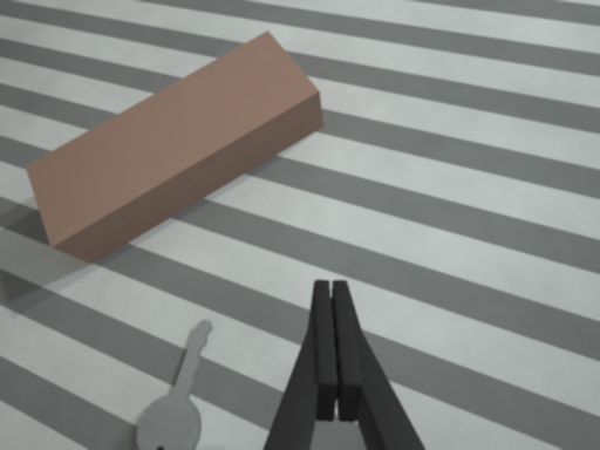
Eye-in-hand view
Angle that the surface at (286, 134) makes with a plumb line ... 0 deg
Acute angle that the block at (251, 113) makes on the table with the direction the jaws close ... 33 deg
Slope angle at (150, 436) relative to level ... 0 deg
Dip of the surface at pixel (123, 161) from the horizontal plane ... 0 deg
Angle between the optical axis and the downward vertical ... 23 deg
